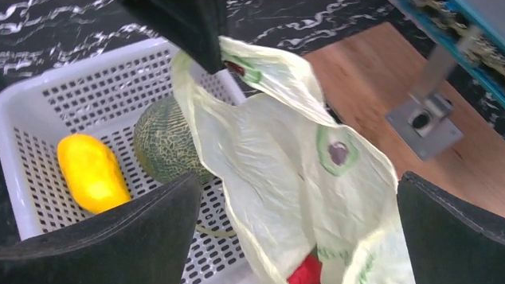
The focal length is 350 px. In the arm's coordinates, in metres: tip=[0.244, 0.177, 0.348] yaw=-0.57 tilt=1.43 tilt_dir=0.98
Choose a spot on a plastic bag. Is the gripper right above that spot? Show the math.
Plastic bag: pixel (310, 181)
Where the gripper would land: (272, 261)
Error right in the image ≈ 0.032 m
Error up in the image ≈ 0.069 m
Image right, in the arm's axes = (cos(yaw), sin(yaw)) = (cos(-0.57), sin(-0.57)) = (0.842, -0.540)
Image up, in the arm's axes = (-sin(yaw), cos(yaw)) = (0.540, 0.842)
Move = error right × image right + error up × image up = 0.032 × (0.842, -0.540) + 0.069 × (0.540, 0.842) = (0.064, 0.041) m
New position = tip + move = (0.244, 0.177) + (0.064, 0.041) = (0.308, 0.218) m
Length of the move = √(0.064² + 0.041²) = 0.076 m
Lined up (within 0.02 m)? 0.076 ≥ 0.02, so no
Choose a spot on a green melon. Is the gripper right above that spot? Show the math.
Green melon: pixel (166, 154)
Where the gripper would land: (272, 261)
Error right in the image ≈ -0.119 m
Error up in the image ≈ 0.122 m
Image right, in the arm's axes = (cos(yaw), sin(yaw)) = (cos(-0.57), sin(-0.57)) = (0.842, -0.540)
Image up, in the arm's axes = (-sin(yaw), cos(yaw)) = (0.540, 0.842)
Move = error right × image right + error up × image up = -0.119 × (0.842, -0.540) + 0.122 × (0.540, 0.842) = (-0.034, 0.167) m
New position = tip + move = (0.244, 0.177) + (-0.034, 0.167) = (0.210, 0.344) m
Length of the move = √((-0.034)² + 0.167²) = 0.170 m
Lined up (within 0.02 m)? 0.170 ≥ 0.02, so no
